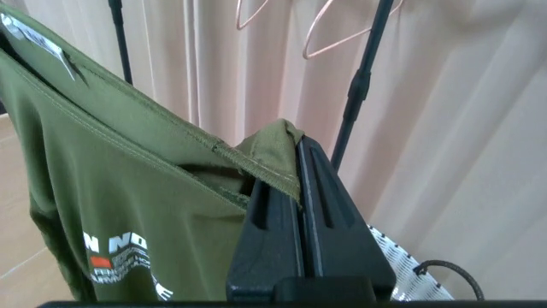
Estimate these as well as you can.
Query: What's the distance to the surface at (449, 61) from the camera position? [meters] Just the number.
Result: 0.585
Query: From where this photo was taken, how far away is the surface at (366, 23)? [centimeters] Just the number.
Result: 61.7
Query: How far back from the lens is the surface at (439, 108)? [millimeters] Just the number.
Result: 649
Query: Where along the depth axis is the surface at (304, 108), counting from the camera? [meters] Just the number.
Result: 0.809
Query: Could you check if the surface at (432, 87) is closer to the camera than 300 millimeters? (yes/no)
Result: No
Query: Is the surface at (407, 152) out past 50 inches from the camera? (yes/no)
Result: No
